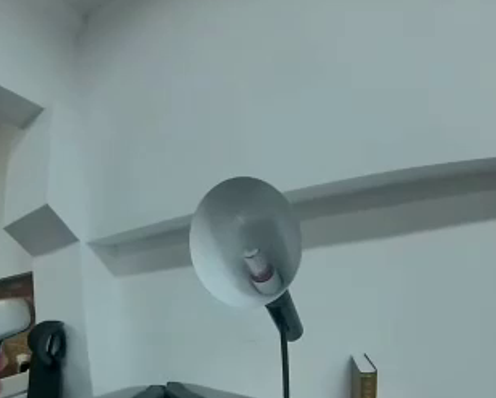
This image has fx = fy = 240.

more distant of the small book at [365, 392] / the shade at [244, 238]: The small book.
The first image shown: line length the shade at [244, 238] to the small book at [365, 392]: 57.3 cm.
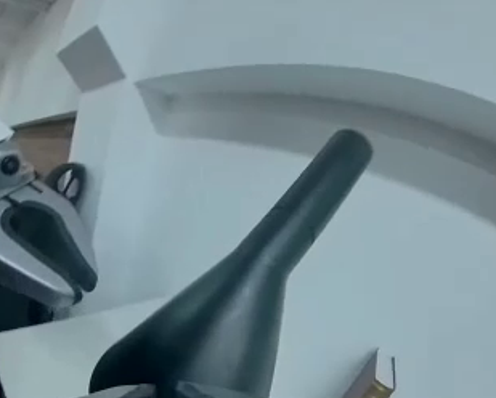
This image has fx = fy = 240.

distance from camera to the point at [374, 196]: 56.5 cm.
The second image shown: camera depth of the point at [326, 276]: 58.5 cm.
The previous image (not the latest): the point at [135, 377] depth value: 75.8 cm.
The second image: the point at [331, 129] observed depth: 63.0 cm.
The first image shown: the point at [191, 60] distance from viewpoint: 96.0 cm.
